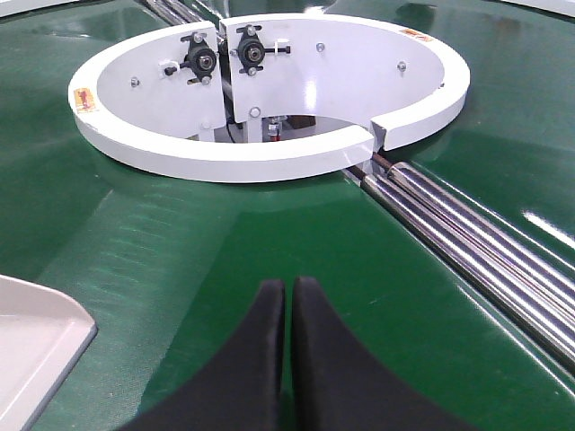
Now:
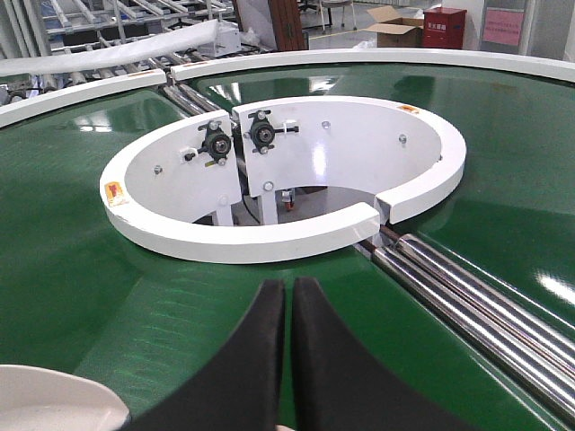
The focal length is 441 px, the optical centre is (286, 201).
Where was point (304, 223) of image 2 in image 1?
[291, 142]
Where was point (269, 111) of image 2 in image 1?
[259, 27]
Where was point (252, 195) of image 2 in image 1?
[237, 121]
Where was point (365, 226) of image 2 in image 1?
[356, 152]
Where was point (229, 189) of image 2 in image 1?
[213, 111]
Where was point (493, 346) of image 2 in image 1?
[483, 277]
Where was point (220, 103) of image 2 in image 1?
[206, 17]
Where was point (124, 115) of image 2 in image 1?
[101, 23]
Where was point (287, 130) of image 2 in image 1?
[278, 50]
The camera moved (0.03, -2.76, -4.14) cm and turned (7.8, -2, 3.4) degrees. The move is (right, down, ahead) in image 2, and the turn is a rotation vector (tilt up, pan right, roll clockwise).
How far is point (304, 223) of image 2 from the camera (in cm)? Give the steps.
Match in image 1: (291, 142)
Lens distortion: small
Without the rotation = (291, 142) rotated by (-7.8, 2, -3.4) degrees = (305, 202)
Shift in y = 202 - 223 = -21 px
Pixels from centre = 202 - 201 = 1 px
Depth = (focal length × move down - pixels from centre × move ahead) / shift = (441 × (-2.76) - 1 × (-4.14)) / (-21) = (-1217.16 - (-4.14)) / (-21) = -1213.02 / (-21) = 57.8 cm
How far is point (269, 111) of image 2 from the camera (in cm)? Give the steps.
Match in image 1: (259, 27)
Lens distortion: small
Without the rotation = (259, 27) rotated by (-7.8, 2, -3.4) degrees = (267, 95)
Shift in y = 95 - 111 = -16 px
Pixels from centre = 95 - 201 = -106 px
Depth = (focal length × move down - pixels from centre × move ahead) / shift = (441 × (-2.76) - (-106) × (-4.14)) / (-16) = (-1217.16 - 438.84) / (-16) = -1656 / (-16) = 103.5 cm
